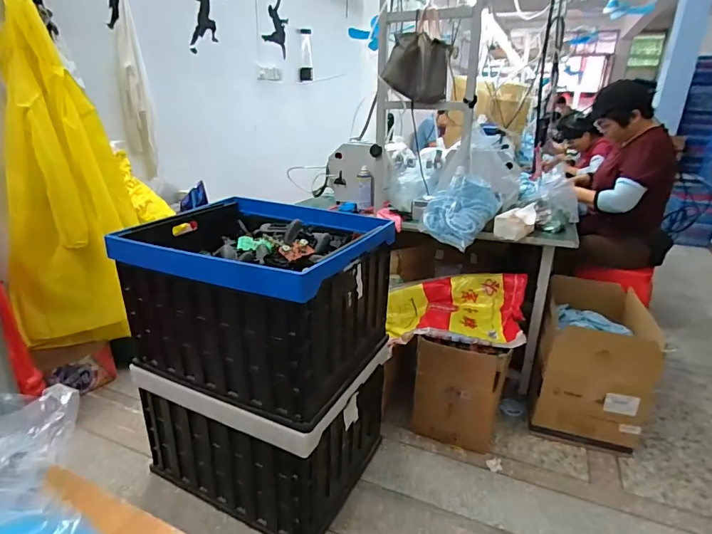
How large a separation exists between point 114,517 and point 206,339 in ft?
2.042

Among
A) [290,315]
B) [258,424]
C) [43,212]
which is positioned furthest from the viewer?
[43,212]

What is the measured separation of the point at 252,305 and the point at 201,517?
0.745m

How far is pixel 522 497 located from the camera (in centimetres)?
133.2

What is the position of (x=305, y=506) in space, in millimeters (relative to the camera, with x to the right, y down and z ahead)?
(-131, 617, 1084)

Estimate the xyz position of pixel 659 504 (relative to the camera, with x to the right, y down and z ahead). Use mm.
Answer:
(948, 741, 1314)

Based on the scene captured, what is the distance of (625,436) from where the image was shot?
1465mm

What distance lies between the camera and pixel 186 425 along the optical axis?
1.240 meters

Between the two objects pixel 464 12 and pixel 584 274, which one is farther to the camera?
pixel 584 274

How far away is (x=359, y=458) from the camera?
1406 millimetres

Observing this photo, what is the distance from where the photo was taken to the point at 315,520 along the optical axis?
1133 millimetres

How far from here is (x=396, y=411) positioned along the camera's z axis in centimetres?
158.8

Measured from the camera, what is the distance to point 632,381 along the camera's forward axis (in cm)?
140.2

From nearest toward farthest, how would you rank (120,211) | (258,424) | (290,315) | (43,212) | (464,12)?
(290,315), (258,424), (464,12), (43,212), (120,211)

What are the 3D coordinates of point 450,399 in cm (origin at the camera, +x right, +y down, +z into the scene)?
(32.7, 45.7, 145.7)

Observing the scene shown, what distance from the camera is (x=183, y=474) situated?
1.299m

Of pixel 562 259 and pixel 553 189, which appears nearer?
pixel 553 189

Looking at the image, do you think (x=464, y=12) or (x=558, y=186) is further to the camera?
(x=558, y=186)

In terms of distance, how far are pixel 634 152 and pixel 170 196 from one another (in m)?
2.079

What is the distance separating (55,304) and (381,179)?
52.98 inches

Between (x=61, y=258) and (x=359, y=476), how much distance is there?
1.345 metres

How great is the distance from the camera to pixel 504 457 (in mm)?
1472

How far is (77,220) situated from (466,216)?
1396 millimetres
